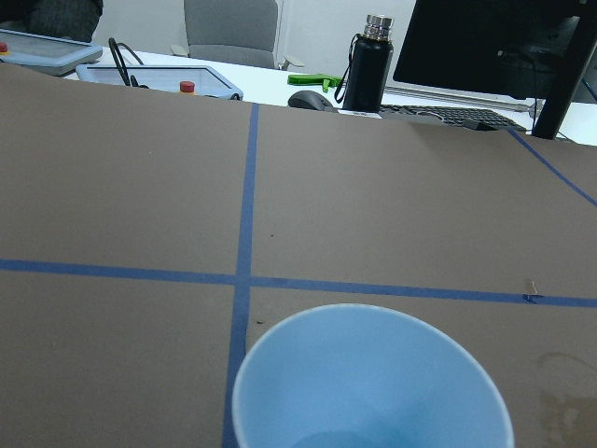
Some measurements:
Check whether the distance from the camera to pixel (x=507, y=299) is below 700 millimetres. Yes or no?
Yes.
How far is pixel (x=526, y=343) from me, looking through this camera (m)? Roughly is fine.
It's about 0.28 metres away.
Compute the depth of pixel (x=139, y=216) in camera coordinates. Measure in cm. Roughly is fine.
Pixel (x=139, y=216) sits about 34 centimetres away.
